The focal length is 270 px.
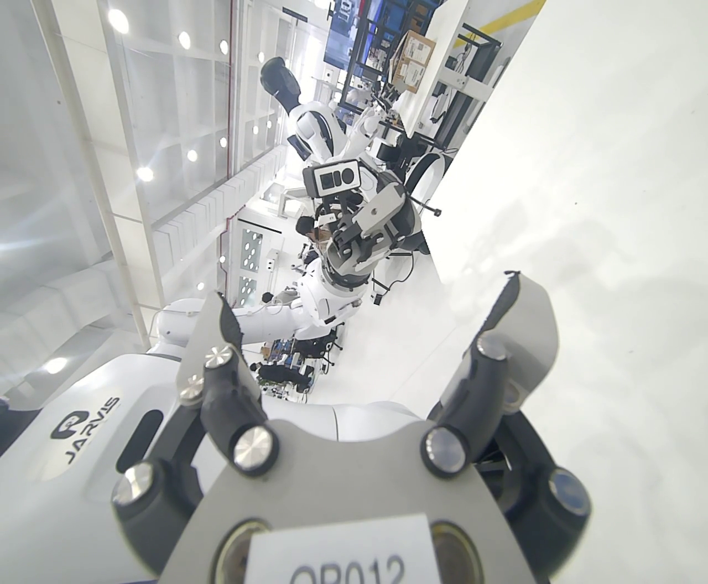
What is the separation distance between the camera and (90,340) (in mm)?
4457

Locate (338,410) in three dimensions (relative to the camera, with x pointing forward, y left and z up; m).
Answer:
(0.448, 0.034, -0.238)

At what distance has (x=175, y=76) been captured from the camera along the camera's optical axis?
3895mm

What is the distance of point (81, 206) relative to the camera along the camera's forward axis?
3.427 m

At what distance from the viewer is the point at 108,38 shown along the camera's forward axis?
8.547ft

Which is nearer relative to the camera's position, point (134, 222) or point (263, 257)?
point (134, 222)

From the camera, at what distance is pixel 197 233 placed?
16.811 ft

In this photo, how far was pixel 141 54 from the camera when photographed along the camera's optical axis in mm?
3356

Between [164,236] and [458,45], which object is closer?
[458,45]

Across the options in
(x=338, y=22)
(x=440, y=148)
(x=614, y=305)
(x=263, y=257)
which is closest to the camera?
(x=614, y=305)

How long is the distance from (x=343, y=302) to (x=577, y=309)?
10.60 inches

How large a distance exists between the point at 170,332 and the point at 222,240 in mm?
6124

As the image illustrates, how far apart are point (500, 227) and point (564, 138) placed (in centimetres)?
10.9

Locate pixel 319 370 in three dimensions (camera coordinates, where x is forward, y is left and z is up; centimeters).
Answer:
(497.2, 75.5, -183.8)

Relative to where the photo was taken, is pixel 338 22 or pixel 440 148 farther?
pixel 338 22

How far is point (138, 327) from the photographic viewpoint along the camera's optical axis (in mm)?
4886

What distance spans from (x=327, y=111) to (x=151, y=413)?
1636 millimetres

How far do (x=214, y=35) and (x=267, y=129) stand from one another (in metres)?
1.770

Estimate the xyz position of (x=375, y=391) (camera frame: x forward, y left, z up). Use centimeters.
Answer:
(248.6, -18.1, -112.9)

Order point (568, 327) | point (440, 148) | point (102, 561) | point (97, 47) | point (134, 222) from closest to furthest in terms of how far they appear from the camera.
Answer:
1. point (568, 327)
2. point (102, 561)
3. point (440, 148)
4. point (97, 47)
5. point (134, 222)

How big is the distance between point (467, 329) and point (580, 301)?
136 mm

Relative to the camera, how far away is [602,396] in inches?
6.97

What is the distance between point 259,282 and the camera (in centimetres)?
601.4
